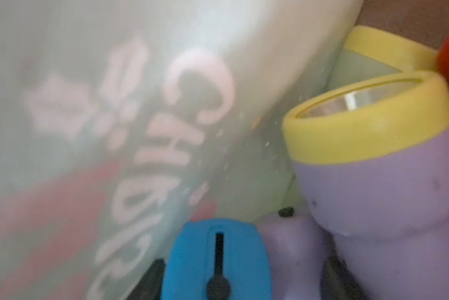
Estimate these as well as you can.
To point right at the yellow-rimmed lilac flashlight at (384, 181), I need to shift 3.4 cm right and 4.0 cm up.
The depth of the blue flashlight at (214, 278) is 8.0 cm.
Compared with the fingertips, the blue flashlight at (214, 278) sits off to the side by 0.9 cm left.
